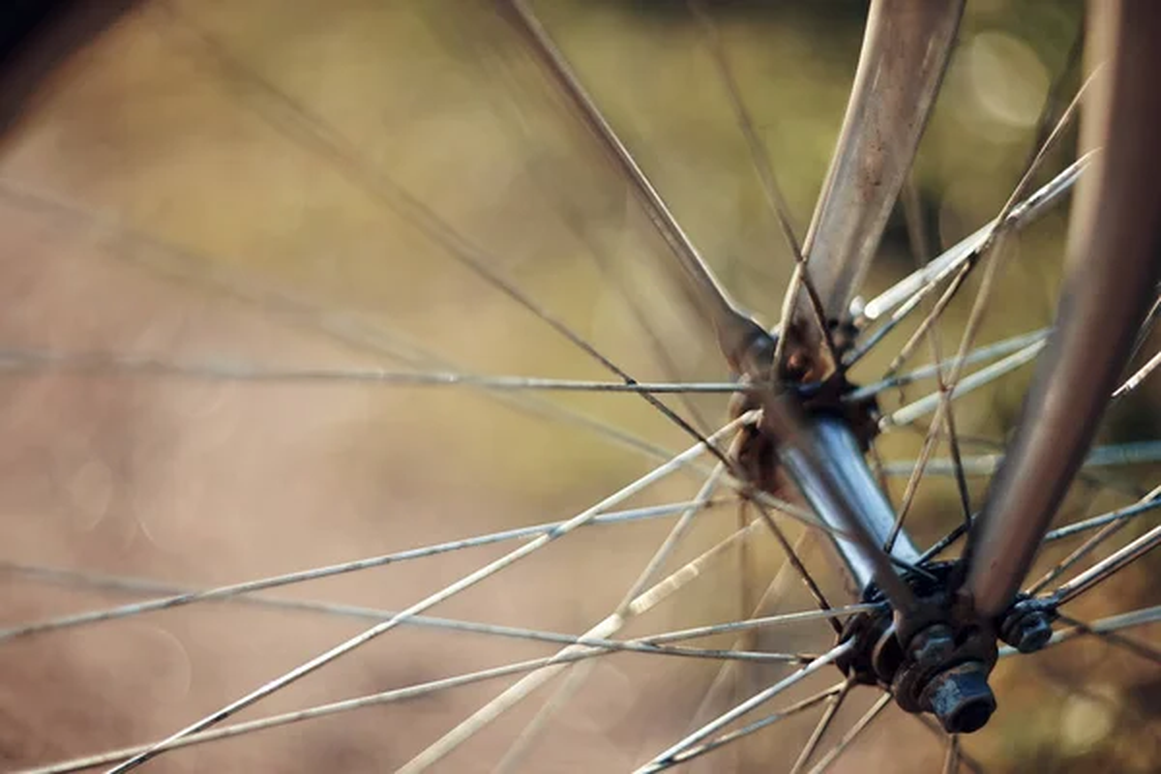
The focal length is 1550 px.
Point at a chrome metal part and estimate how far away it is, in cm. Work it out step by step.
Location: (840, 494)
Edge pixels: (780, 395), (910, 606)
Size in the image = √((910 - 780)² + (606 - 395)²) = 248 px
True size ≈ 5.7 cm
Distance = focal length · true size / size in the image = 1550 · 5.7 / 248 = 35.6 cm
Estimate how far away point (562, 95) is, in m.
0.327
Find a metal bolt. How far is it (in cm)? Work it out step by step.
Location: (960, 697)
Edge pixels: (958, 666), (964, 732)
Size in the image = √((964 - 958)² + (732 - 666)²) = 66 px
True size ≈ 1.4 cm
Distance = focal length · true size / size in the image = 1550 · 1.4 / 66 = 32.9 cm
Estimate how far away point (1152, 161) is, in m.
0.265
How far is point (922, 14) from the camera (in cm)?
33.6
